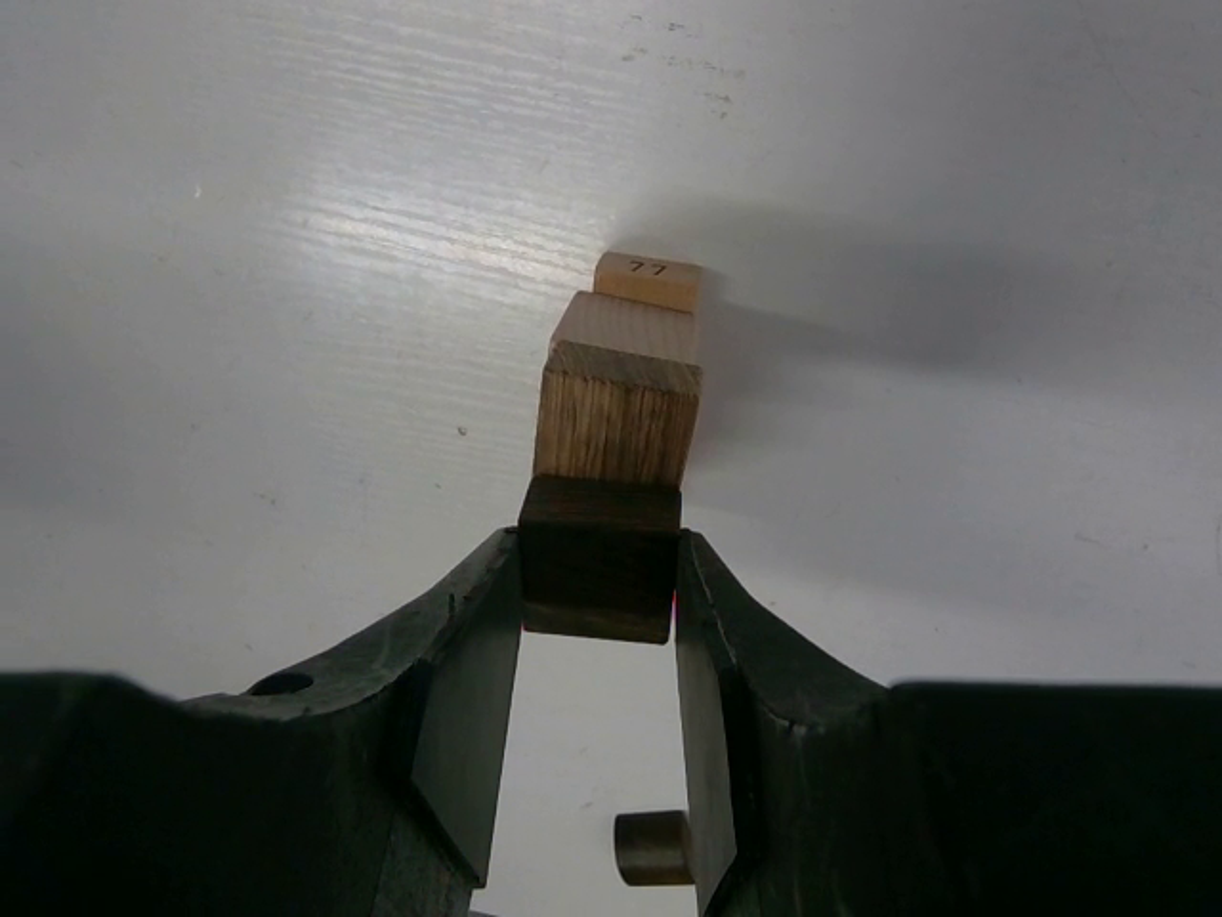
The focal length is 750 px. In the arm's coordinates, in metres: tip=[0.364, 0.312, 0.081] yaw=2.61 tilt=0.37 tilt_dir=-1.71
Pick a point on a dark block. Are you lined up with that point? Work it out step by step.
Dark block: at (596, 539)
Going straight down, the gripper lands at: (599, 547)
Error right in the picture ≈ 0.001 m
Error up in the picture ≈ 0.008 m
Picture right, in the arm's axes = (cos(yaw), sin(yaw)) = (cos(2.61), sin(2.61)) = (-0.862, 0.507)
Picture up, in the arm's axes = (-sin(yaw), cos(yaw)) = (-0.507, -0.862)
Move = error right · picture right + error up · picture up = 0.001 · (-0.862, 0.507) + 0.008 · (-0.507, -0.862) = (-0.005, -0.006) m
New position = tip + move = (0.364, 0.312) + (-0.005, -0.006) = (0.359, 0.306) m
Distance to move = √((-0.005)² + (-0.006)²) = 0.008 m
Lined up (within 0.02 m)? 0.008 < 0.02, so yes
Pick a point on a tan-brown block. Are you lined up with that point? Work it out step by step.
Tan-brown block: at (638, 277)
Going straight down, the gripper lands at: (599, 547)
Error right in the picture ≈ 0.000 m
Error up in the picture ≈ 0.037 m
Picture right, in the arm's axes = (cos(yaw), sin(yaw)) = (cos(2.61), sin(2.61)) = (-0.862, 0.507)
Picture up, in the arm's axes = (-sin(yaw), cos(yaw)) = (-0.507, -0.862)
Move = error right · picture right + error up · picture up = 0.000 · (-0.862, 0.507) + 0.037 · (-0.507, -0.862) = (-0.019, -0.032) m
New position = tip + move = (0.364, 0.312) + (-0.019, -0.032) = (0.345, 0.280) m
Distance to move = √((-0.019)² + (-0.032)²) = 0.037 m
Lined up (within 0.02 m)? 0.037 ≥ 0.02, so no
